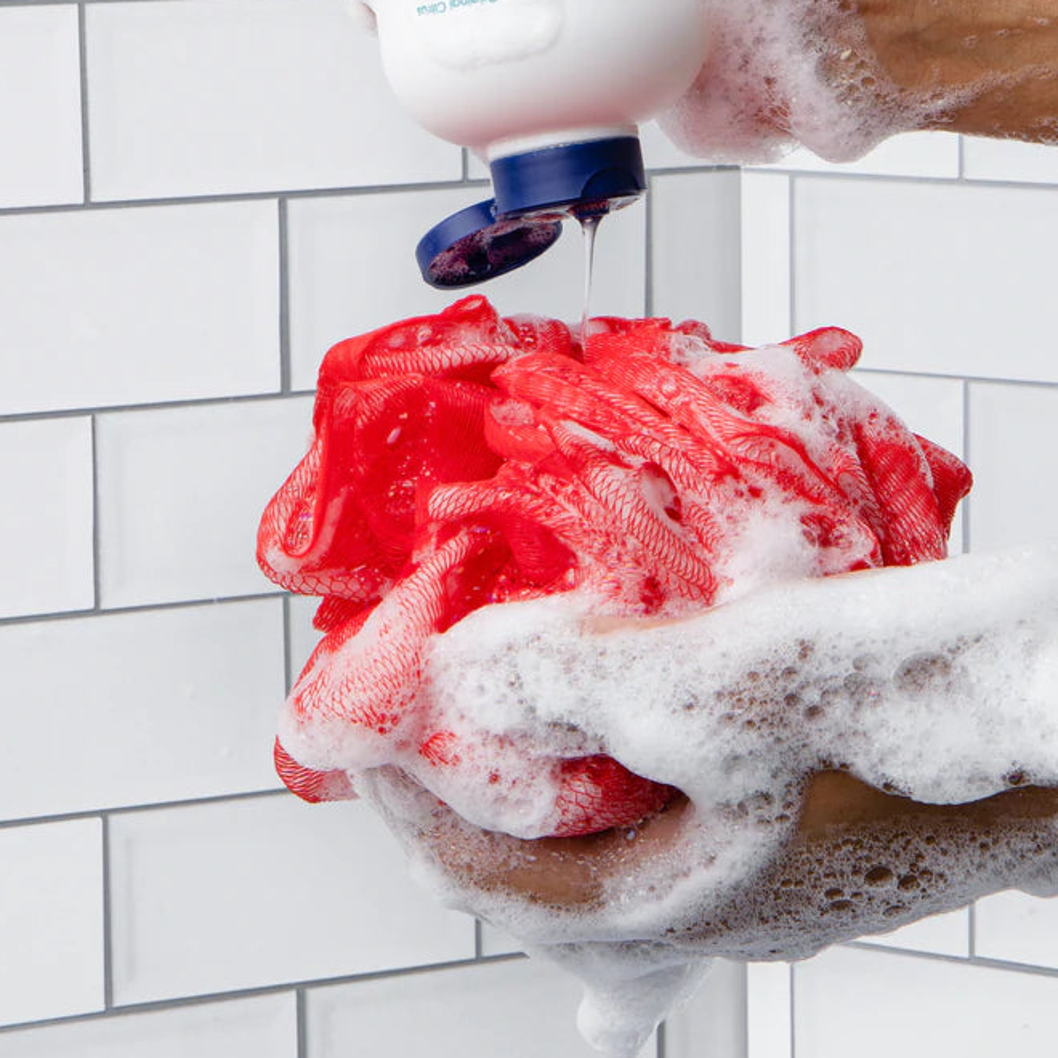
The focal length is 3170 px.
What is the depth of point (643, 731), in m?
0.81
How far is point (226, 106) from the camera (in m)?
1.17
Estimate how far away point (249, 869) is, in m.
1.20
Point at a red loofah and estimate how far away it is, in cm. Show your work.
Pixel: (566, 497)
Edge pixels: (260, 566), (953, 456)
Apparent span = √((953 - 260)² + (566 - 456)²) = 702 px
True span ≈ 18.8 cm
Distance from the camera = focal length × true span / apparent span = 3170 × 18.8 / 702 = 84.9 cm
